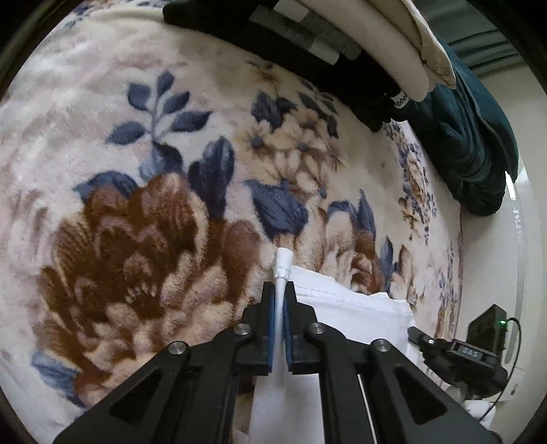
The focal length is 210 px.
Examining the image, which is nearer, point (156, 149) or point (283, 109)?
point (156, 149)

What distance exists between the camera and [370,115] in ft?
0.698

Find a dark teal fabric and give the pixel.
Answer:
(471,143)

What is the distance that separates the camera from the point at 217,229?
109 millimetres

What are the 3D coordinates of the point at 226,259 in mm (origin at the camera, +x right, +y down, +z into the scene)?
(-26, 14, 109)

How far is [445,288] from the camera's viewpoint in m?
0.369

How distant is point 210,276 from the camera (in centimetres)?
10.3

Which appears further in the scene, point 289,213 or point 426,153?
point 426,153

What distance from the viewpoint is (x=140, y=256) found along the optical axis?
0.275ft

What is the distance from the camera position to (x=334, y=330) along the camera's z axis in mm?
77

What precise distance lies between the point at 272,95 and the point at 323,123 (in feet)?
0.188

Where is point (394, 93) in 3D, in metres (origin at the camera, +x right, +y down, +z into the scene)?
(0.132, -0.157, 0.169)

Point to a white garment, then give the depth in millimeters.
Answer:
(345,307), 150 millimeters

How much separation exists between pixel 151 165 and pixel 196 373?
3.87 inches

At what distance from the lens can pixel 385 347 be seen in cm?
6.4

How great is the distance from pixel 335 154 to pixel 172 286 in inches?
6.56

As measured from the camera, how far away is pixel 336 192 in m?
0.171

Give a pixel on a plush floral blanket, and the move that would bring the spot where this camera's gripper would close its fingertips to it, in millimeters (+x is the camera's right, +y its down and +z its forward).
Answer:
(171, 171), offset (-55, -67, -33)

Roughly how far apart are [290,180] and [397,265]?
17.9cm

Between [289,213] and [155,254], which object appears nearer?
[155,254]
